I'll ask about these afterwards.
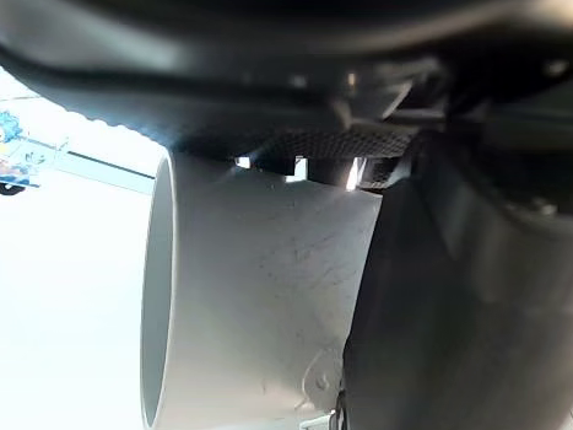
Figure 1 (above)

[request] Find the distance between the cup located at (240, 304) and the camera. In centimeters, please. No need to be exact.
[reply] 8 cm.
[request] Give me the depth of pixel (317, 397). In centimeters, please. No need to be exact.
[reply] 8 cm.
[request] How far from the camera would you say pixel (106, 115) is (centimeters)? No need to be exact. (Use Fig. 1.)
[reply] 7 cm.
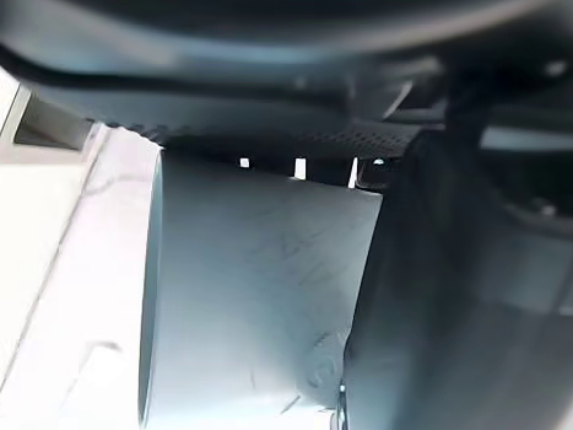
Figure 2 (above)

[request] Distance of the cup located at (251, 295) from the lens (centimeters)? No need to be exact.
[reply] 8 cm.
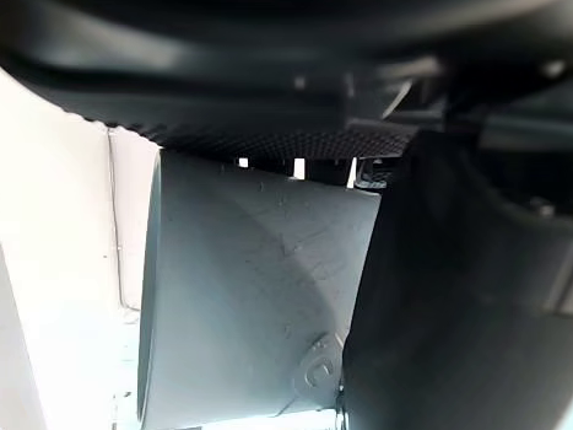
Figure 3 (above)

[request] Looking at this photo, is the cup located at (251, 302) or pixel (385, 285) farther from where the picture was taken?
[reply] The cup located at (251, 302).
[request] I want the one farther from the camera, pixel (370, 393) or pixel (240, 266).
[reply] Pixel (240, 266).
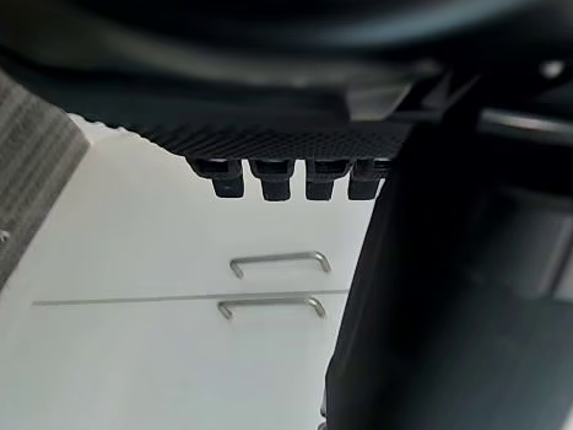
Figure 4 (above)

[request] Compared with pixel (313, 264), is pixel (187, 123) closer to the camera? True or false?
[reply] True.
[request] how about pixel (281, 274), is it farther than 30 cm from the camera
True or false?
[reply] True.
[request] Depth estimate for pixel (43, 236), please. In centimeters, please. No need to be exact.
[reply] 72 cm.
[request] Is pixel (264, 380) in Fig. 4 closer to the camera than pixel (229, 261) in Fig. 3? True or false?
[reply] False.
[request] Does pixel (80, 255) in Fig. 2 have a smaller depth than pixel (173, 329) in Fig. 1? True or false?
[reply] False.
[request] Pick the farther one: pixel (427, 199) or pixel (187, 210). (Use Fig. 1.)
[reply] Pixel (187, 210).
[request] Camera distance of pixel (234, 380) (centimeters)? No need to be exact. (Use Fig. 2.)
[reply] 8 cm.
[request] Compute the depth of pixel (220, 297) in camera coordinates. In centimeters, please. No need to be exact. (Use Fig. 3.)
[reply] 8 cm.
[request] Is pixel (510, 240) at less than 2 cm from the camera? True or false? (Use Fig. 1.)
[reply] False.
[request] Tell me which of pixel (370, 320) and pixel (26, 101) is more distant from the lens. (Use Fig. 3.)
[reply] Pixel (26, 101).
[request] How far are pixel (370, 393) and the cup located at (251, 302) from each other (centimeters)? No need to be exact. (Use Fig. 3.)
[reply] 3 cm.
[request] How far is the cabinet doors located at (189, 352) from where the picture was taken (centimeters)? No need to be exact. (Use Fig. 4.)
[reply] 44 cm.
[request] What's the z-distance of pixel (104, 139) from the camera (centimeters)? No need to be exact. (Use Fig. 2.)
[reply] 80 cm.
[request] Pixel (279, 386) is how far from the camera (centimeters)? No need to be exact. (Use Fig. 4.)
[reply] 38 cm.
